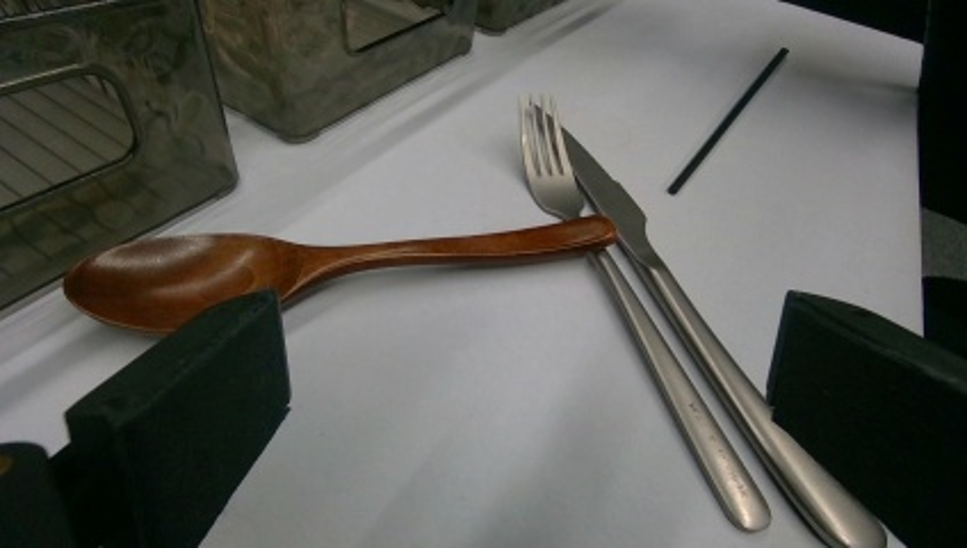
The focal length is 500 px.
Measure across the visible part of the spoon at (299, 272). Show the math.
Actual size ≈ 17.9 cm
Edge pixels: (65, 294), (605, 245)
Size in pixels = √((605 - 65)² + (294 - 245)²) = 542 px
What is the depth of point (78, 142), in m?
0.202
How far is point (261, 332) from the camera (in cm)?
7.4
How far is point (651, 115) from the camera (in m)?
0.291
